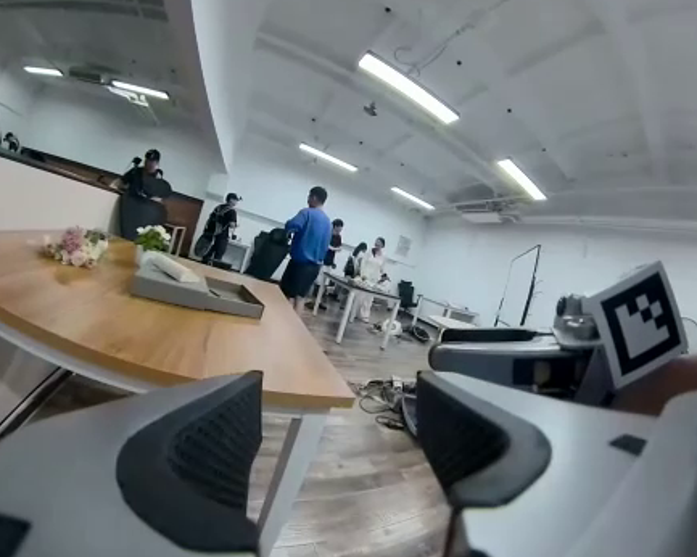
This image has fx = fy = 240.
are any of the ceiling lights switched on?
Yes, the ceiling lights are on.
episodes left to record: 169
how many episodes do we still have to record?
There are 169 episodes left to record.
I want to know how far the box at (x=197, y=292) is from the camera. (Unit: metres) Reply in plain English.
The depth is 0.53 metres.
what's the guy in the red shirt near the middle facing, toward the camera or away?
His shirt is blue; he's facing away
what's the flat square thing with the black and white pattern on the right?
A fiducial marker tag
